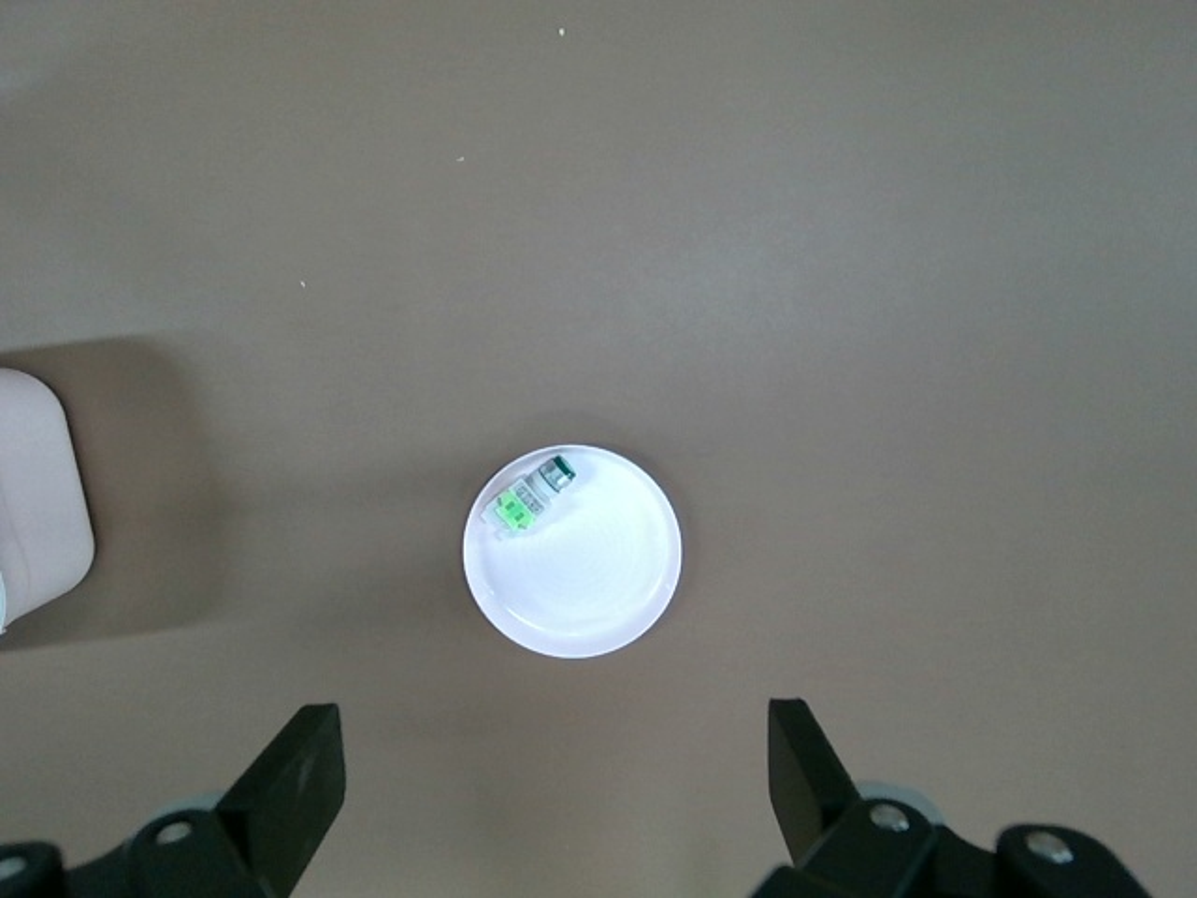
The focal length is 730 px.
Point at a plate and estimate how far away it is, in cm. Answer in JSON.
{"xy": [575, 588], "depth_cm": 63.0}
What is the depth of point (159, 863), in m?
0.097
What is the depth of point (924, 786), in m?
0.654
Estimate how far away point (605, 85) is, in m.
0.581
